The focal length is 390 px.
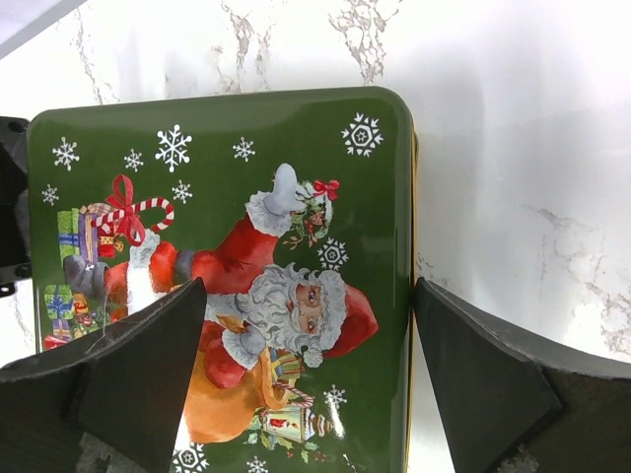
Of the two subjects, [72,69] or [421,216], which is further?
[72,69]

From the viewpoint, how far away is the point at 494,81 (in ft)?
0.552

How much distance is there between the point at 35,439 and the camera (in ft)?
0.198

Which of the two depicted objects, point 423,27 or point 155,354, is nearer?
point 155,354

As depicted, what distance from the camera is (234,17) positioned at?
0.240 meters

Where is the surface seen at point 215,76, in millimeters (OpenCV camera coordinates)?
(-64, -105, 249)

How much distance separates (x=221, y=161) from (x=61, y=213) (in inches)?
3.26

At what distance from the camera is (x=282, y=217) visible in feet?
0.471

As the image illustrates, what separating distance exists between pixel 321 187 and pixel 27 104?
381 mm

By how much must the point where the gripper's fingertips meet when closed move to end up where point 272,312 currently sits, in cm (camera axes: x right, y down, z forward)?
(-1.4, 0.8, -0.2)

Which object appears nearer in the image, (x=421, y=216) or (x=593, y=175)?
(x=593, y=175)

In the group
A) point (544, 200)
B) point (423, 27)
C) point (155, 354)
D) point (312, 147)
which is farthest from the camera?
point (423, 27)

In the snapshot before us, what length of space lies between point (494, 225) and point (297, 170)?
9.2cm

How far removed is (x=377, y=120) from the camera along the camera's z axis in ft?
0.441

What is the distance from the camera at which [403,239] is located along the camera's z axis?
13.5cm

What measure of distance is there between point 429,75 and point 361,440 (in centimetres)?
16.2

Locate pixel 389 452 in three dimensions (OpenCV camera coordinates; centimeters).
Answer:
(2.8, 7.8, 13.9)

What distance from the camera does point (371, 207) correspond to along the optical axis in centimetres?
13.6

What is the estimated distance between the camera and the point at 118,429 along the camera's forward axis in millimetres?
84

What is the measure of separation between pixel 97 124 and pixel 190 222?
0.062 m

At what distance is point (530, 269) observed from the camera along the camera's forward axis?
0.534 feet

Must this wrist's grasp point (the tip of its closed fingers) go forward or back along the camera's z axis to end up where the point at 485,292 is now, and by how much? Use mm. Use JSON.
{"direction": "forward", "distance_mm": 23}

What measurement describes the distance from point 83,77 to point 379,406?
0.348 m

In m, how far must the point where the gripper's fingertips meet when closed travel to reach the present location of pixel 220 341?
0.041

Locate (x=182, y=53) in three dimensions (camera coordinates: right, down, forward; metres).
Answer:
(-0.090, -0.127, 0.264)

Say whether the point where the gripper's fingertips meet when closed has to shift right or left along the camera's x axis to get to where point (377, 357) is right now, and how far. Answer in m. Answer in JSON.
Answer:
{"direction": "right", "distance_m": 0.025}

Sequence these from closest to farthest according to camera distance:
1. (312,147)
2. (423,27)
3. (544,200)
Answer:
(312,147) < (544,200) < (423,27)
